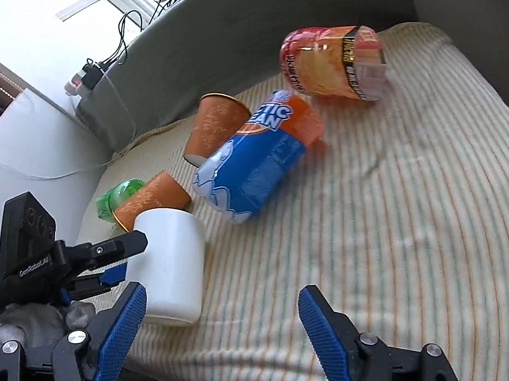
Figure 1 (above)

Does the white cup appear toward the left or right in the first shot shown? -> left
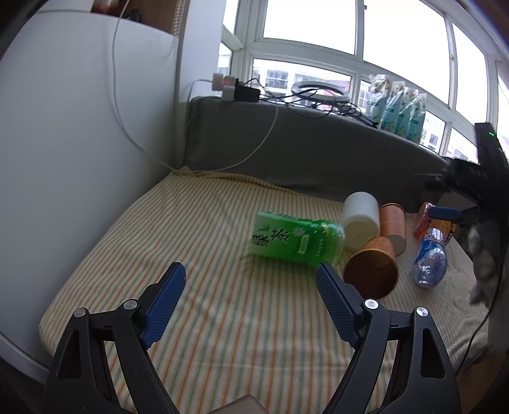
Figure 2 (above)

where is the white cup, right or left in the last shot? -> right
